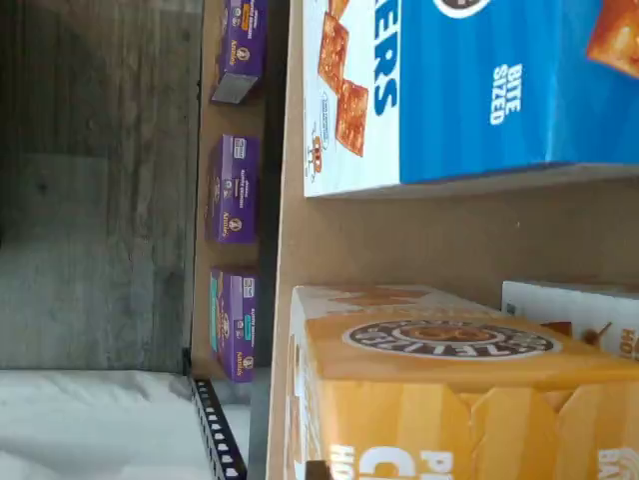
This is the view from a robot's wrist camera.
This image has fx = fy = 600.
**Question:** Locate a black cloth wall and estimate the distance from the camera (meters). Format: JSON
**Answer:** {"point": null, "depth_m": null}

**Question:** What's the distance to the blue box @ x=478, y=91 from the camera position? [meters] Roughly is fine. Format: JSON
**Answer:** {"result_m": 0.15}

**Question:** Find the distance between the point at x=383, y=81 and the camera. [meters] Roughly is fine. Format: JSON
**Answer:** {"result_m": 0.21}

